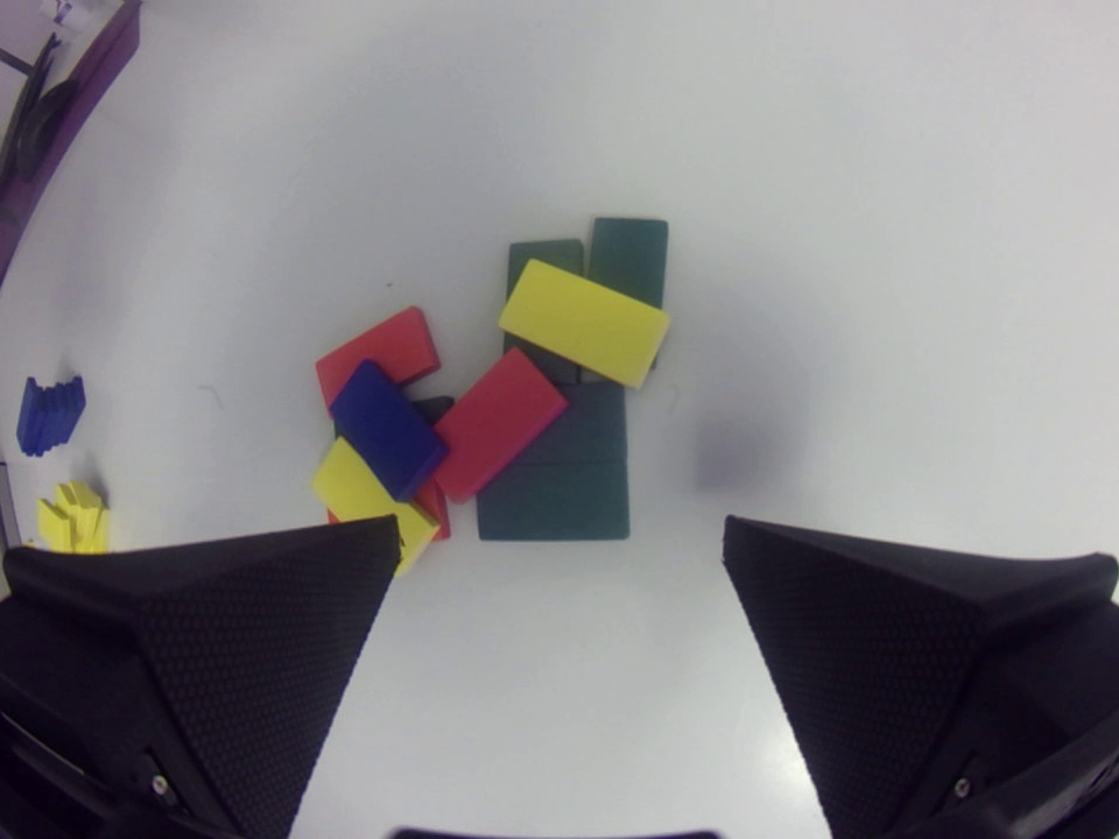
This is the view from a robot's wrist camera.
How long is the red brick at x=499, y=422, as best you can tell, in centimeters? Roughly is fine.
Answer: 4 cm
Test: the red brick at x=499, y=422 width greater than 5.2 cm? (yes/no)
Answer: No
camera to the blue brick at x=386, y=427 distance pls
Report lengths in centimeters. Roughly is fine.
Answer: 14 cm
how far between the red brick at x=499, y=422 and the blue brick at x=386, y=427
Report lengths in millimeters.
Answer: 33 mm
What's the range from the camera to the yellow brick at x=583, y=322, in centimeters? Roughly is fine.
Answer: 14 cm
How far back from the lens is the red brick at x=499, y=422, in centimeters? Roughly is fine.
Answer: 14 cm
